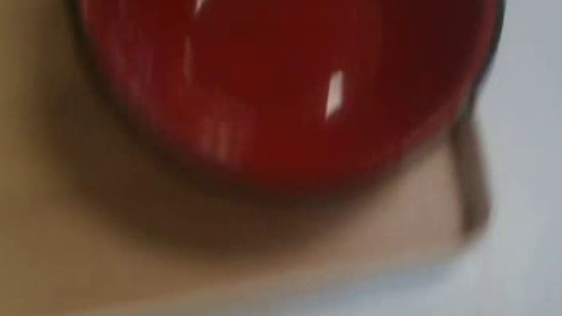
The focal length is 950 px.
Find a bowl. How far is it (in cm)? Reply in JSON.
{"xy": [290, 22], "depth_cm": 39.4}
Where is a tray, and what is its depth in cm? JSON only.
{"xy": [10, 209], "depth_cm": 37.6}
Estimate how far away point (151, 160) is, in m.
0.39
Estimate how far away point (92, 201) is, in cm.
38.2
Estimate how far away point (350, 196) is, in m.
0.40
